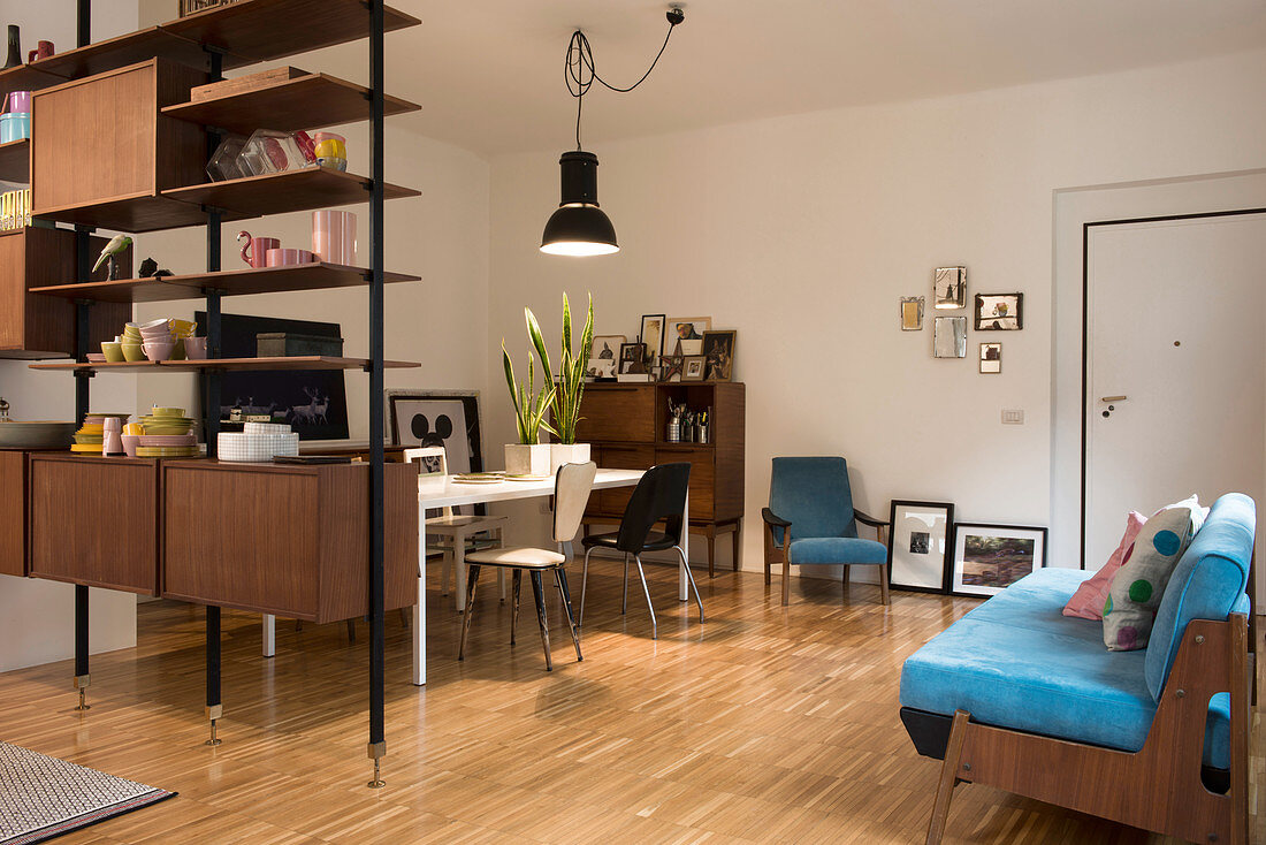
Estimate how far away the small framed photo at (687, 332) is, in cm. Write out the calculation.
Edge pixels: (664, 328), (710, 328)
True size ≈ 34.3 cm
Apparent size = 710 - 664 = 46 px
Focal length ≈ 970 px
Depth = focal length * true size / apparent size = 970 * 34.3 / 46 = 723.3 cm
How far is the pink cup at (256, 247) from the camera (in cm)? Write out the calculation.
Edge pixels: (240, 247), (279, 247)
True size ≈ 12.9 cm
Apparent size = 279 - 240 = 39 px
Depth = focal length * true size / apparent size = 970 * 12.9 / 39 = 320.8 cm
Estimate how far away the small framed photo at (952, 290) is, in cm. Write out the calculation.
Edge pixels: (950, 266), (950, 309)
True size ≈ 28.0 cm
Apparent size = 309 - 266 = 43 px
Depth = focal length * true size / apparent size = 970 * 28.0 / 43 = 631.6 cm
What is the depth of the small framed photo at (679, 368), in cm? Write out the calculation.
Edge pixels: (659, 369), (705, 367)
True size ≈ 34.5 cm
Apparent size = sqrt((705 - 659)^2 + (369 - 367)^2) = 46 px
Depth = focal length * true size / apparent size = 970 * 34.5 / 46 = 727.5 cm
